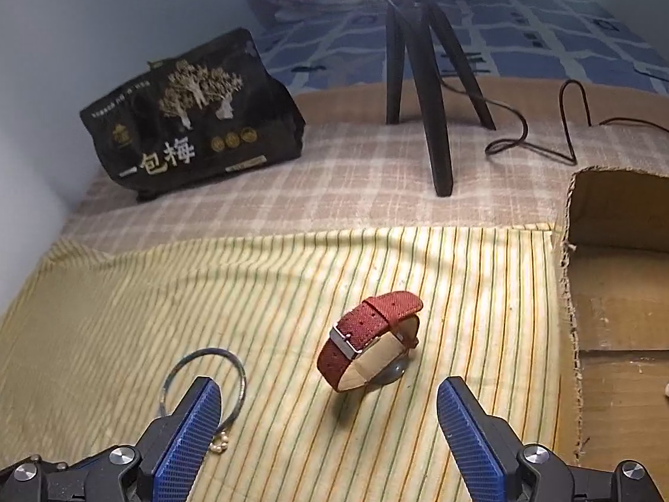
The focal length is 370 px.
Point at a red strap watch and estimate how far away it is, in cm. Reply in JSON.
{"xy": [370, 336], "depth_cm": 16.5}
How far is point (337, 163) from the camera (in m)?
0.336
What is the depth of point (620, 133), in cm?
25.8
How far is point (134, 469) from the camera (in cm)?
6.7
